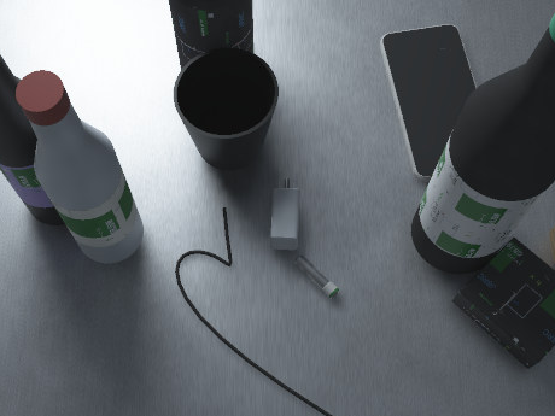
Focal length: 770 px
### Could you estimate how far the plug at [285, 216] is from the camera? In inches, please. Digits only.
25.9

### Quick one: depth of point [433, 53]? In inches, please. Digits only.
29.5

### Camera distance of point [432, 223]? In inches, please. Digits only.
24.3

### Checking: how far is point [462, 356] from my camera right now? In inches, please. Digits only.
25.2

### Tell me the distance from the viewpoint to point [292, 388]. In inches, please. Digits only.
24.6

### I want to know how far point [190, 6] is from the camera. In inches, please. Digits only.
24.6

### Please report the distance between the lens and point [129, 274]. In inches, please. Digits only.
26.1

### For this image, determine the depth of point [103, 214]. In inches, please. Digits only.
22.8

